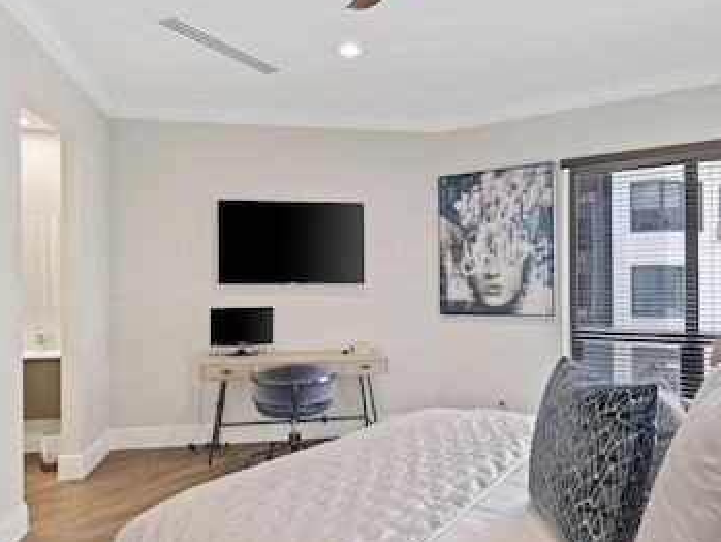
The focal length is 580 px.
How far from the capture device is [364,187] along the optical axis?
193 inches

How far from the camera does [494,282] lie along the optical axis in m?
4.60

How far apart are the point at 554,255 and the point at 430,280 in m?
1.04

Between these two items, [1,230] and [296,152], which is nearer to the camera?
[1,230]

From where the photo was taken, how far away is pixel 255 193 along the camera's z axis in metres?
4.78

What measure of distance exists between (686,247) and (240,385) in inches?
136

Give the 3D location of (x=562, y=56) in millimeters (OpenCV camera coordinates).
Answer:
(1266, -1327, 3588)

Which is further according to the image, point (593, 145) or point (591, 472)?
point (593, 145)

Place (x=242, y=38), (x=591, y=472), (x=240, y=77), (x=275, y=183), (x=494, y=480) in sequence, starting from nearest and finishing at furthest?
(x=591, y=472) → (x=494, y=480) → (x=242, y=38) → (x=240, y=77) → (x=275, y=183)

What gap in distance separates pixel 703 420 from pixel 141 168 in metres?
4.44

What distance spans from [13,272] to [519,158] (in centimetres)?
347

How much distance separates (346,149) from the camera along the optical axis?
4886mm

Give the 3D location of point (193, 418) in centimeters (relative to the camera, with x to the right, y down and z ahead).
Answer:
(-130, 116, 461)

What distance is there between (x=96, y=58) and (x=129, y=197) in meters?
1.16

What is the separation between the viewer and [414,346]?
4871mm

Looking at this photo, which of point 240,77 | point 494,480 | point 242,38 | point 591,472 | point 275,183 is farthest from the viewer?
point 275,183

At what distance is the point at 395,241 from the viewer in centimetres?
490

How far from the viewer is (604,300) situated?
13.7 ft

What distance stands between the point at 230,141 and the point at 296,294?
133 centimetres

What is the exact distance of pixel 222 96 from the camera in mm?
4433

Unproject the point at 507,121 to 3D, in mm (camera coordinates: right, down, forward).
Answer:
(1175, -1186, 4594)

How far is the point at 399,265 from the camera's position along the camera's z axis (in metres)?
4.89

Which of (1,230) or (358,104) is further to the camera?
(358,104)
